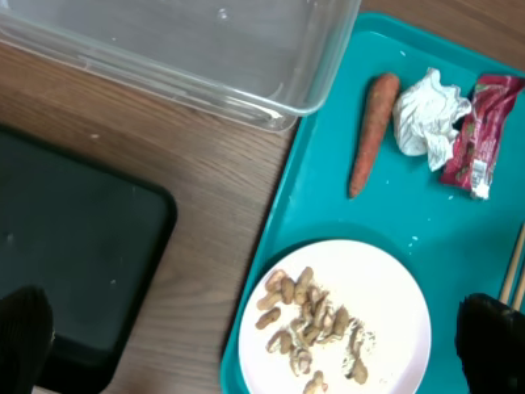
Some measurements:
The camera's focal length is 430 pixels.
* **the red wrapper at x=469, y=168 horizontal side vs hand:** right
* **tool tip to the orange carrot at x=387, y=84 along axis:** 32.9 centimeters
* **lateral correction for the orange carrot:** right
* **gripper approach offset of the red wrapper:** 30.3 centimeters
